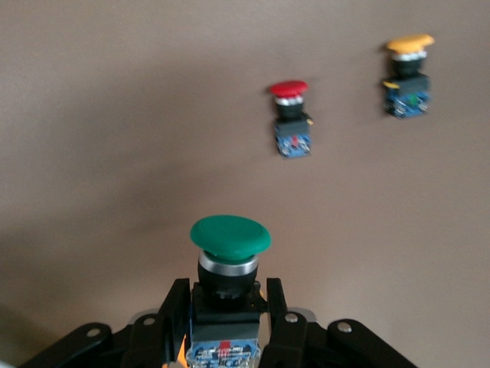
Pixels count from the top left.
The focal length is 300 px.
Measured across, the domed glossy green button located at x=232, y=238 comes to 3.4 cm.
In the depth comparison of the red-capped button located at x=292, y=88 and the domed glossy green button located at x=232, y=238, the closer one is the domed glossy green button.
